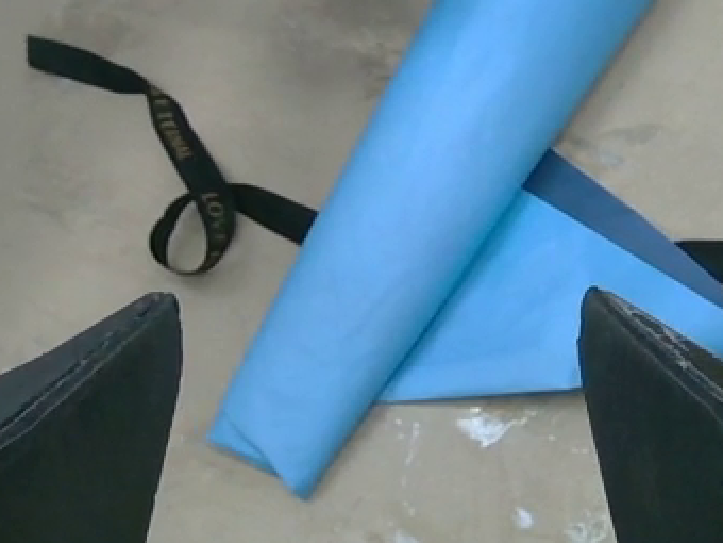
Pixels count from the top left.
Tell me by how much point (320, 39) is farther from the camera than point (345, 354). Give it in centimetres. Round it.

roughly 13 cm

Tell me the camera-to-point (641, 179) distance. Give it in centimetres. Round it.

roughly 46 cm

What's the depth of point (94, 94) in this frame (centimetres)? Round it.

roughly 61 cm

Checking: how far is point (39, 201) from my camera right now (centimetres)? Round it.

roughly 58 cm

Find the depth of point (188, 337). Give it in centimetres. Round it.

roughly 51 cm

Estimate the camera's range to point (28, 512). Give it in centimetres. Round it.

roughly 9 cm

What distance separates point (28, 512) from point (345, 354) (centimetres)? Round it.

roughly 35 cm

